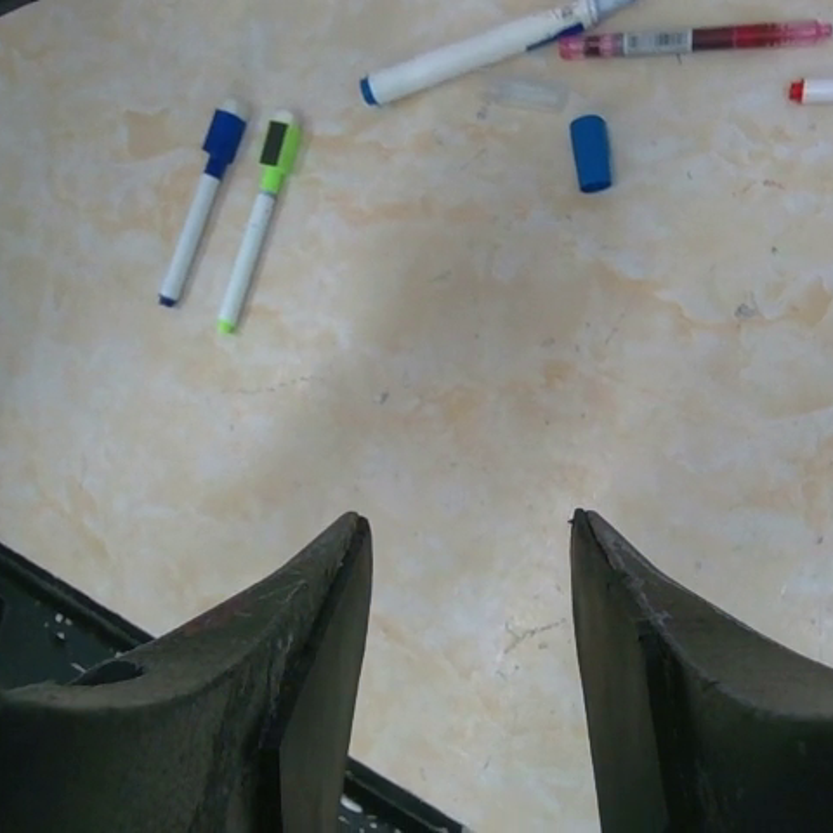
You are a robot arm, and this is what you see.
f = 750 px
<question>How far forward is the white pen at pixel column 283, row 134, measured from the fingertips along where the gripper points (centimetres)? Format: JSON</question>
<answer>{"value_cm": 26.8}</answer>
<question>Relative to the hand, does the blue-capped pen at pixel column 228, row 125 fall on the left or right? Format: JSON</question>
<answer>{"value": "left"}</answer>
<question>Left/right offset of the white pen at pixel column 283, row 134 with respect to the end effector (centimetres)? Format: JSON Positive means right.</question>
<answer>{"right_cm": -9.8}</answer>
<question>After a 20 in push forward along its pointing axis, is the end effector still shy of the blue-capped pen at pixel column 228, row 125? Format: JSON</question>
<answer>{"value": false}</answer>
